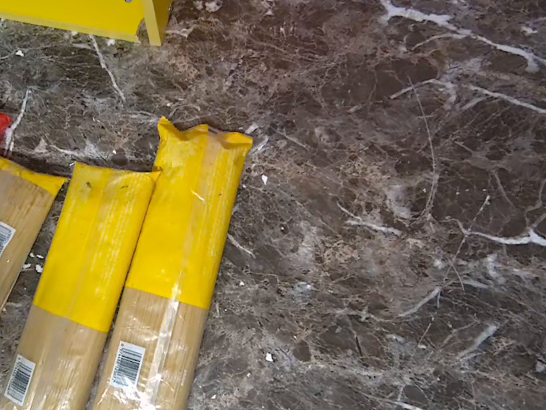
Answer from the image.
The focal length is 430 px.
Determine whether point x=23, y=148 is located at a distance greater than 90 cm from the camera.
nope
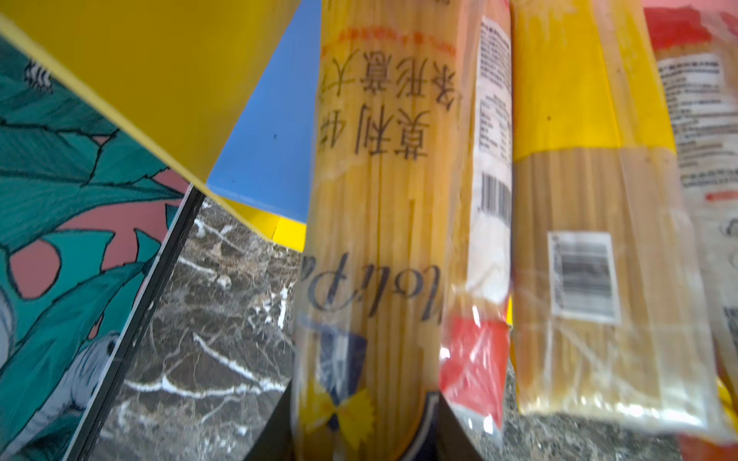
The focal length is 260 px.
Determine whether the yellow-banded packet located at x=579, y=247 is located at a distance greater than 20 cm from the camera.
nope
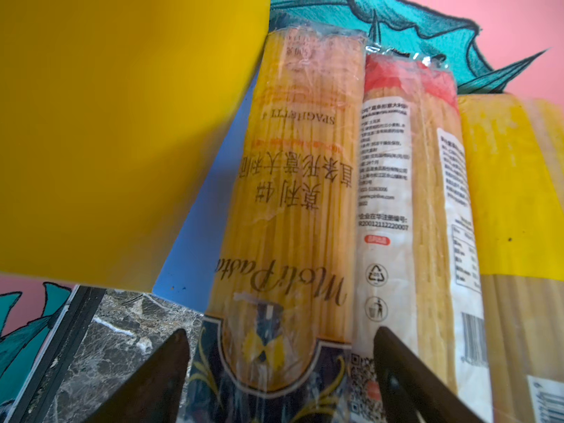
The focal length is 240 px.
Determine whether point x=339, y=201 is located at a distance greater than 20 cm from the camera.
nope
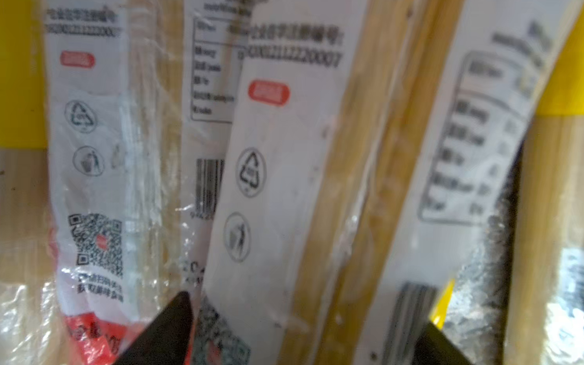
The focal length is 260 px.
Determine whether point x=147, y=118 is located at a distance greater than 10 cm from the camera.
nope
